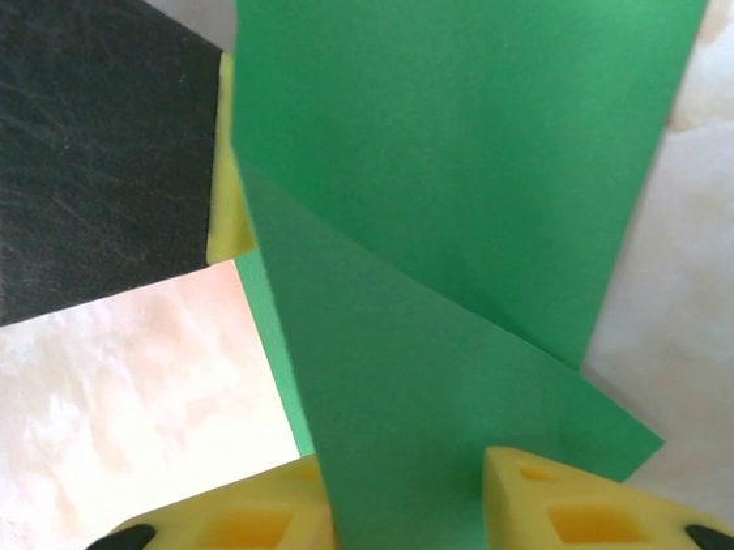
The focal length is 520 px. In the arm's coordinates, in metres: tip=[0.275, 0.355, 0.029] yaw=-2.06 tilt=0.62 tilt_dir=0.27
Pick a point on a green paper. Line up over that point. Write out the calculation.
Green paper: pixel (410, 382)
Spot straight below the gripper: (422, 471)
Offset right in the image ≈ 0.005 m (as if seen from straight overhead; perspective puts the point's pixel left of the landing spot)
Offset up in the image ≈ 0.020 m
Image right, in the arm's axes = (cos(yaw), sin(yaw)) = (cos(-2.06), sin(-2.06)) = (-0.470, -0.883)
Image up, in the arm's axes = (-sin(yaw), cos(yaw)) = (0.883, -0.470)
Move = offset right * image right + offset up * image up = 0.005 * (-0.470, -0.883) + 0.020 * (0.883, -0.470) = (0.015, -0.014) m
Target = tip + move = (0.275, 0.355) + (0.015, -0.014) = (0.290, 0.341) m
Distance to move = sqrt(0.015^2 + (-0.014)^2) = 0.021 m
Already lined up (within 0.02 m)? 0.021 >= 0.02, so no
